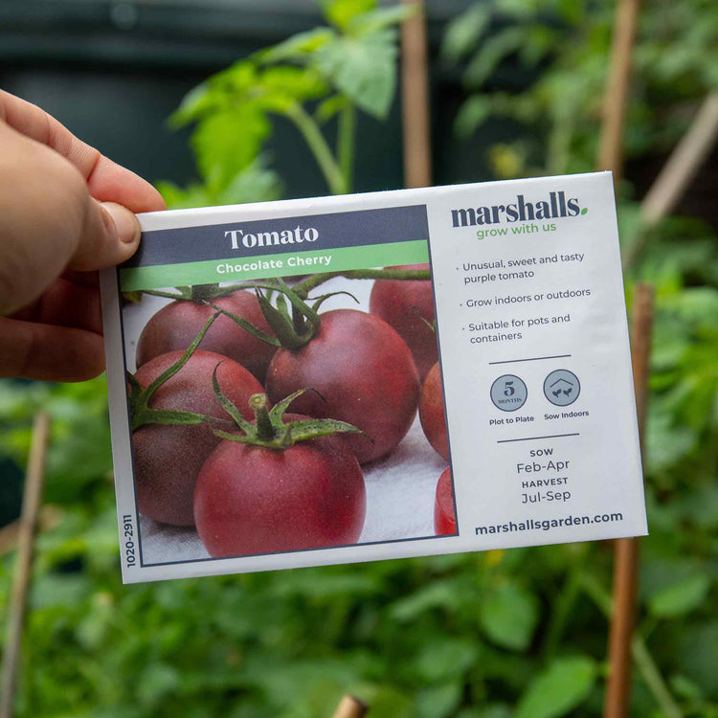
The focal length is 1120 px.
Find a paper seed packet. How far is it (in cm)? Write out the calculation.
Position in the image: (373, 380)
Edges: (113, 415), (626, 346)
Span in pixels = √((626 - 113)² + (415 - 346)²) = 518 px
Real span ≈ 15.1 cm
Depth = focal length · real span / span in pixels = 1120 · 15.1 / 518 = 32.6 cm
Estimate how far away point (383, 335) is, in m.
0.331
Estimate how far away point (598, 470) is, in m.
0.323
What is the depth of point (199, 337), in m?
0.328
